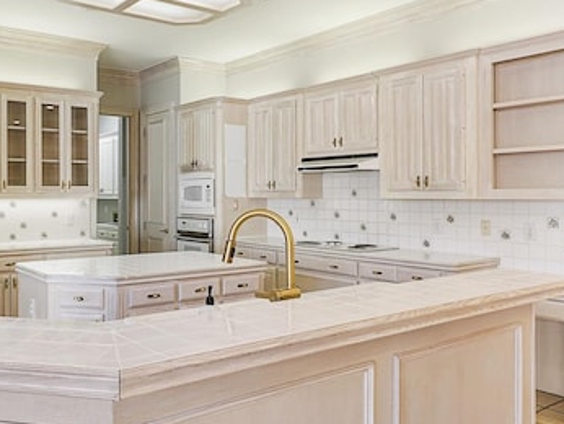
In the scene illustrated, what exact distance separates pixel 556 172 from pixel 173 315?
130 inches

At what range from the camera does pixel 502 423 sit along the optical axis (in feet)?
7.55

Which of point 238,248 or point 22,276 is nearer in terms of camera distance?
point 22,276

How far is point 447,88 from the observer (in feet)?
14.2

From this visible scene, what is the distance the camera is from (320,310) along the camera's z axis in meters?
1.67

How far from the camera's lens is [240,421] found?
4.70 feet

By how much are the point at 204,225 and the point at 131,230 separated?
58.2 inches

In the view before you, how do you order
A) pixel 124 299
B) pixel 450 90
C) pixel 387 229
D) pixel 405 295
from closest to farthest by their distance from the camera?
pixel 405 295 → pixel 124 299 → pixel 450 90 → pixel 387 229

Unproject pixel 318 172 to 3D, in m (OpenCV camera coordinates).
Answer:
(0.32, -0.38, 5.46)

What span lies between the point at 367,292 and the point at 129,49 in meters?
4.78

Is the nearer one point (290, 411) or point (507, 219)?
point (290, 411)

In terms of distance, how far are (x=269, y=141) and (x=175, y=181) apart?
135 centimetres

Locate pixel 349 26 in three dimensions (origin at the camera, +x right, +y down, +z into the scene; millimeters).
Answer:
(597, -1695, 5249)

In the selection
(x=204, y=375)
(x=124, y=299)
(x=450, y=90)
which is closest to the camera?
(x=204, y=375)

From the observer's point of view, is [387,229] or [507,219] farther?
[387,229]

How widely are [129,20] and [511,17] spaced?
3030mm

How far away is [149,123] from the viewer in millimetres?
6877

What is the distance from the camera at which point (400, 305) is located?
5.85ft

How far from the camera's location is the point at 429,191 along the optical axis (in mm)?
4470

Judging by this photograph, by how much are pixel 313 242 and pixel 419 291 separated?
368 cm

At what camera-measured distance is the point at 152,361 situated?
3.70ft

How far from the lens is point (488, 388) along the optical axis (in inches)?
87.5

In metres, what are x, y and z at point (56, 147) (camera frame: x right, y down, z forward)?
(-2.17, -0.62, 5.17)
